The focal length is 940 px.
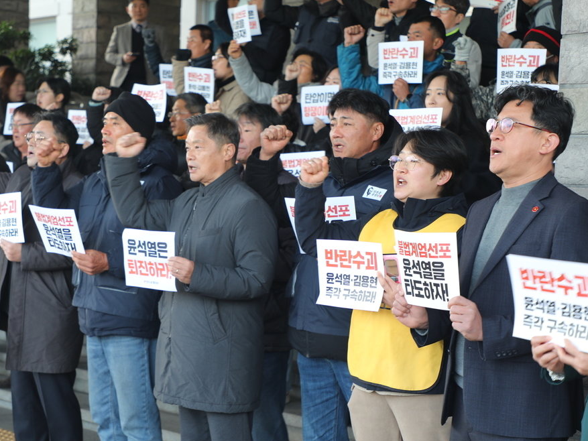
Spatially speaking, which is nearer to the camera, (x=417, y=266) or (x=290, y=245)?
(x=417, y=266)

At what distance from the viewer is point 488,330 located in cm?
322

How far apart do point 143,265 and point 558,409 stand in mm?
2091

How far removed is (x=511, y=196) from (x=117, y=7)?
34.0ft

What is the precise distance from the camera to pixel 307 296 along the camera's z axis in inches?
179

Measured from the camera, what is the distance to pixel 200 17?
2201 centimetres

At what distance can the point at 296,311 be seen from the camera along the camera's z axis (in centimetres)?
459

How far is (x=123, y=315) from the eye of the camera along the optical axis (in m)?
4.99

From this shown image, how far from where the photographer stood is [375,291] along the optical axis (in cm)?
386

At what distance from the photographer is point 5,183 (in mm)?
6016

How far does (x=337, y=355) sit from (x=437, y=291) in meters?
1.12

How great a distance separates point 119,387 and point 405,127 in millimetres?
2080

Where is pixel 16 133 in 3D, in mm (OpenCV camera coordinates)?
(-1909, -603, 6408)

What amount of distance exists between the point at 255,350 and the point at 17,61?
9.28 m

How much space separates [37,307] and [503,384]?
3021 millimetres

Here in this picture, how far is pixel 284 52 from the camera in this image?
9.58m

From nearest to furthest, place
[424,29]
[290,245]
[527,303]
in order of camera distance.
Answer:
[527,303] < [290,245] < [424,29]

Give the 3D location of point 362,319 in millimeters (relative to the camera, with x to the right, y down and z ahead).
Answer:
(286, 416, 3983)

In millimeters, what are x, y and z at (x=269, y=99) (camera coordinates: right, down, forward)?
(-227, -1101, 8593)

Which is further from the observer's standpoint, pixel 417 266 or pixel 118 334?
pixel 118 334

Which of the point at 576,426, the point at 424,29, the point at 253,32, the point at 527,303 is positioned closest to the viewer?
the point at 527,303

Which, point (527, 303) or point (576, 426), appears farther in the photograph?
point (576, 426)

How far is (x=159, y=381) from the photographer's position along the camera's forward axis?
14.9ft
